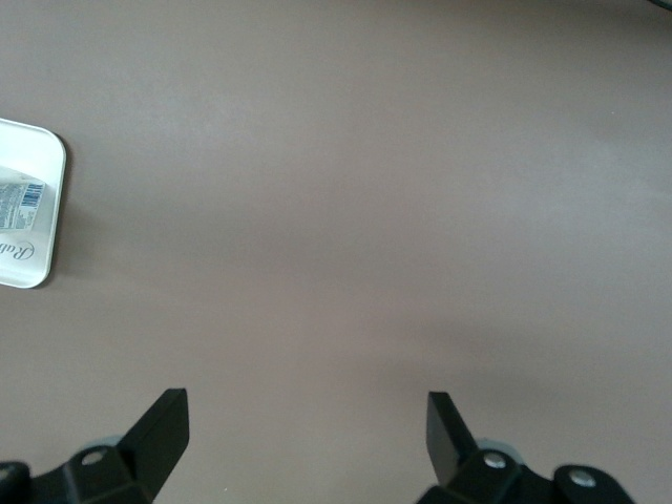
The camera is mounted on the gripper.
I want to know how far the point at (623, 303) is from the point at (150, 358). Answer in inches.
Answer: Approximately 27.3 inches.
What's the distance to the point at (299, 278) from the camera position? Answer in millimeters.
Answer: Its depth is about 575 millimeters.
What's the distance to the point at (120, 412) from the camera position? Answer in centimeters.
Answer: Depth: 59.8 centimeters.
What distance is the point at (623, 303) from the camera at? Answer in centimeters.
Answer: Maybe 58.8 centimeters.
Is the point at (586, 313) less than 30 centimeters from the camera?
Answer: no
